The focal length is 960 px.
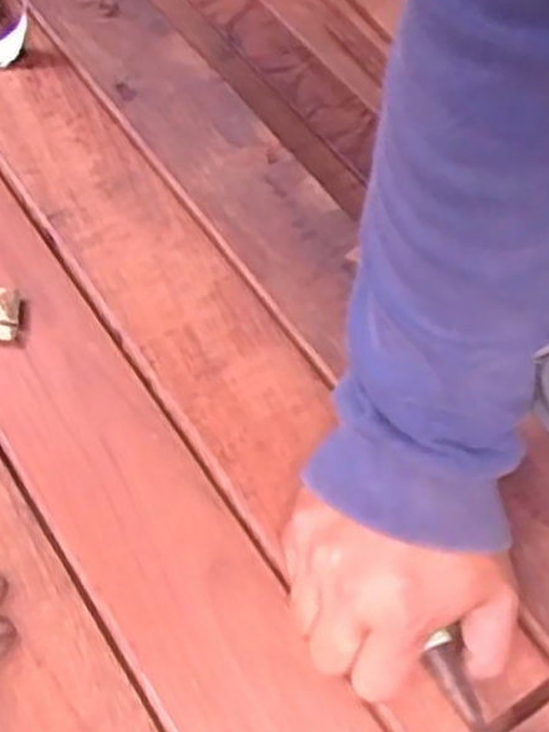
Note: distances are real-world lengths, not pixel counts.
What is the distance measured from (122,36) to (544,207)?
0.426 meters

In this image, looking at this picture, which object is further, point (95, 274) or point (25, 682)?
point (95, 274)

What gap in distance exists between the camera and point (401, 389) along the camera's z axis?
433 millimetres

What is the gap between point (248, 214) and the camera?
2.040 ft

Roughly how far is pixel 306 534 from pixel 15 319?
21.3cm

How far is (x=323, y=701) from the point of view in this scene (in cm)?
47.9

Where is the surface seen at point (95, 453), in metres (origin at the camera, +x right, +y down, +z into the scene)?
(-0.099, 0.048, 0.519)

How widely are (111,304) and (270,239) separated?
115mm

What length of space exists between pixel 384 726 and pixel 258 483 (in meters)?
0.134

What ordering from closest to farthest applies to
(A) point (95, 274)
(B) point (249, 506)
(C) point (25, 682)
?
(C) point (25, 682) → (B) point (249, 506) → (A) point (95, 274)

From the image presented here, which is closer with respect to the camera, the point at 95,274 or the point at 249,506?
the point at 249,506

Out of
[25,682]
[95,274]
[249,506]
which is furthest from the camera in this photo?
[95,274]

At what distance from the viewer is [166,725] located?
18.11 inches

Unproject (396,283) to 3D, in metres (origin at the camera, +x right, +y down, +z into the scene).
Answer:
(0.048, -0.034, 0.395)

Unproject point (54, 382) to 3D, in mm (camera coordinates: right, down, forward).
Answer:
(-128, 9, 540)

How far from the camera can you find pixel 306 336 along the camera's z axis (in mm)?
584

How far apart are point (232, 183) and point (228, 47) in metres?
0.725

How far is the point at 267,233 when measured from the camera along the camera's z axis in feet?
2.024

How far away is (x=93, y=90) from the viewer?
0.659 meters

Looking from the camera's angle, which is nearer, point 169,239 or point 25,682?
point 25,682

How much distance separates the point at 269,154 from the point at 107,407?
0.221 metres

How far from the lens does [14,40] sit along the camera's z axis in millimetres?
652

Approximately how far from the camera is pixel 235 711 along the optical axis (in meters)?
0.468
